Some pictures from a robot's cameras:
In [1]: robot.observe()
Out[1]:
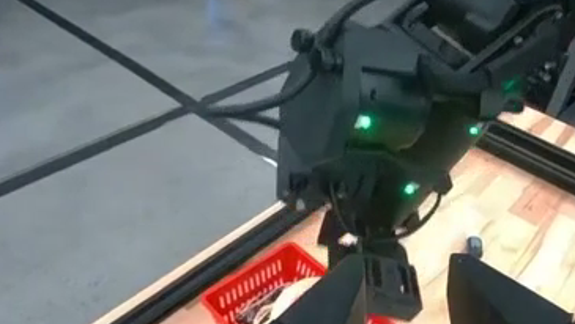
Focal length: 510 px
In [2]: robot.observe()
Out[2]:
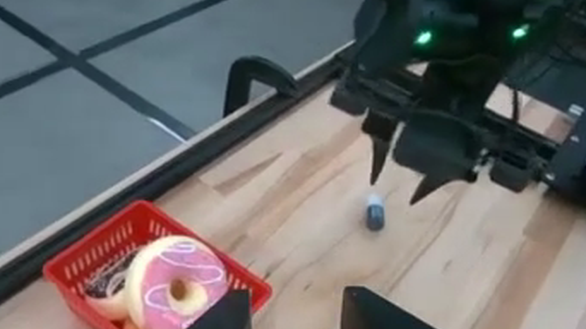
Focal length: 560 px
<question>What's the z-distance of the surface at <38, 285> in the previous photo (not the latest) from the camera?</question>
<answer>About 1.61 meters from the camera.</answer>
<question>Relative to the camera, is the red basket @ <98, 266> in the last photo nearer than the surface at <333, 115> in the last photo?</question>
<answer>Yes</answer>
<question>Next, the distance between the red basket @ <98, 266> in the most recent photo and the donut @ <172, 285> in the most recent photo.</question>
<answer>Estimated: 0.09 meters.</answer>
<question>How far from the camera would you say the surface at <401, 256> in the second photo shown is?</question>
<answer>About 0.58 meters from the camera.</answer>
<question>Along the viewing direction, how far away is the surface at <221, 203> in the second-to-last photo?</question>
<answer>Somewhere near 1.92 meters.</answer>
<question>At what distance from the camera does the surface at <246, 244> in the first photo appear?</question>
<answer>0.59 meters.</answer>
